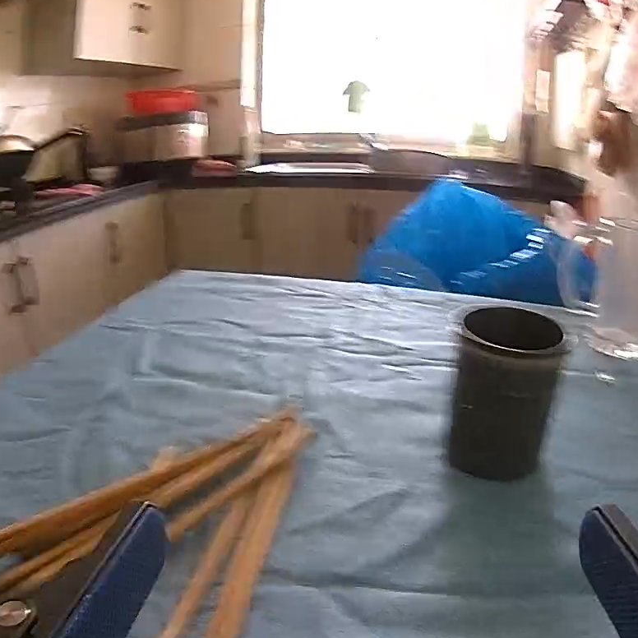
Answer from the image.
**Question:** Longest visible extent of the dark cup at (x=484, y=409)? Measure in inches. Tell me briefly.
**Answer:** close to 4.9 in

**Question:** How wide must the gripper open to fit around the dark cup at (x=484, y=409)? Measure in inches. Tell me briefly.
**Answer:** 2.6 in

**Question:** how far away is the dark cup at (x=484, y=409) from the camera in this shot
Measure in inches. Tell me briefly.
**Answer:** It's roughly 12.5 in from the lens.

